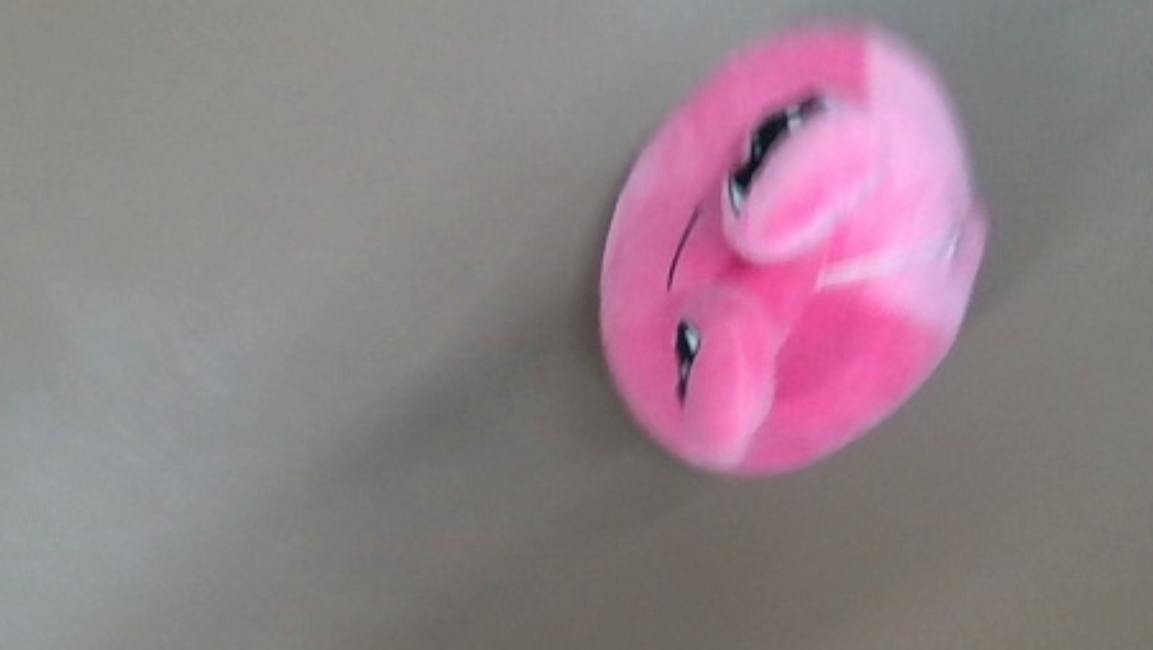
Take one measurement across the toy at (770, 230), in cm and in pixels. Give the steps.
True size: about 15.1 cm
Endpoints: (668, 122), (917, 386)
Apparent size = sqrt((917 - 668)^2 + (386 - 122)^2) = 363 px
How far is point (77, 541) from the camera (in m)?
0.624
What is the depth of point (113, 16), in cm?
49.8
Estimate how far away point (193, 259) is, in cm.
54.1
